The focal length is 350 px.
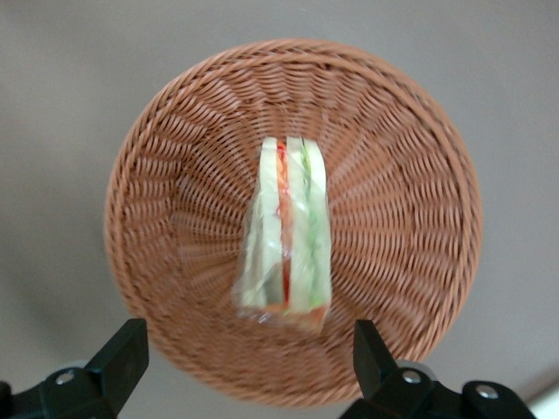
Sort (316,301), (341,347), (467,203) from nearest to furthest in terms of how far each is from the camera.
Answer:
1. (316,301)
2. (467,203)
3. (341,347)

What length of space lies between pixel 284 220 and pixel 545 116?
25.0 cm

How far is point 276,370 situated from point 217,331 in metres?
0.064

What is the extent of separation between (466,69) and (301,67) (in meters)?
0.147

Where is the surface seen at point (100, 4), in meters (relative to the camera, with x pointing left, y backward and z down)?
(0.160, -0.313, -0.183)

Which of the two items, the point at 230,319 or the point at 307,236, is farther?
the point at 230,319

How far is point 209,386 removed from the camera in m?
0.294

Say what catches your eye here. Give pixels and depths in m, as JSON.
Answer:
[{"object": "sandwich", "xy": [288, 234], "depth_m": 0.222}, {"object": "basket", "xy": [400, 163], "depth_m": 0.298}]

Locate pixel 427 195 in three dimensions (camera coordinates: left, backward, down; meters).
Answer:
(-0.122, -0.288, -0.012)

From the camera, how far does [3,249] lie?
0.354m

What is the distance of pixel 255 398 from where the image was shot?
29.3 cm

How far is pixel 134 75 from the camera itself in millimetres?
319

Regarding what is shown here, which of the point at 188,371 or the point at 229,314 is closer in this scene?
the point at 188,371

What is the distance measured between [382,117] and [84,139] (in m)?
0.272

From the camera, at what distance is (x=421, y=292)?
11.53 inches

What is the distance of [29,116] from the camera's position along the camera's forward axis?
1.090ft

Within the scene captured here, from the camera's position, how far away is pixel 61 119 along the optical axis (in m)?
0.330

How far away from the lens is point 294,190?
0.246 meters
